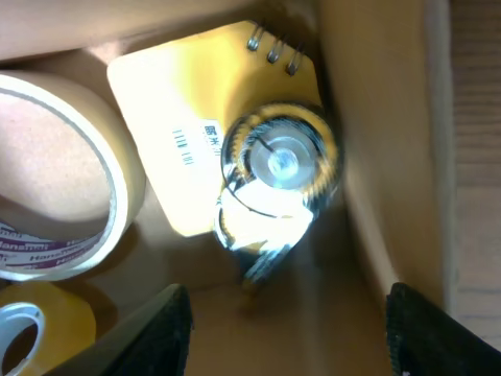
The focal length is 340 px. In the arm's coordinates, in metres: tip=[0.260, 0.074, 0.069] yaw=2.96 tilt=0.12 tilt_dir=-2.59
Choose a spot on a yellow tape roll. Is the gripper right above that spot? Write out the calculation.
Yellow tape roll: at (33, 303)
Going straight down, the gripper lands at: (276, 229)
Gap right in the picture ~ -0.102 m
Gap up in the picture ~ -0.030 m
Picture right, in the arm's axes = (cos(yaw), sin(yaw)) = (cos(2.96), sin(2.96)) = (-0.984, 0.181)
Picture up, in the arm's axes = (-sin(yaw), cos(yaw)) = (-0.181, -0.984)
Move = gap right * picture right + gap up * picture up = -0.102 * (-0.984, 0.181) + (-0.030) * (-0.181, -0.984) = (0.106, 0.011) m
New position = tip + move = (0.260, 0.074) + (0.106, 0.011) = (0.366, 0.085) m
Distance to move = sqrt(0.106**2 + 0.011**2) = 0.107 m
Lined up (within 0.02 m)? 0.107 >= 0.02, so no
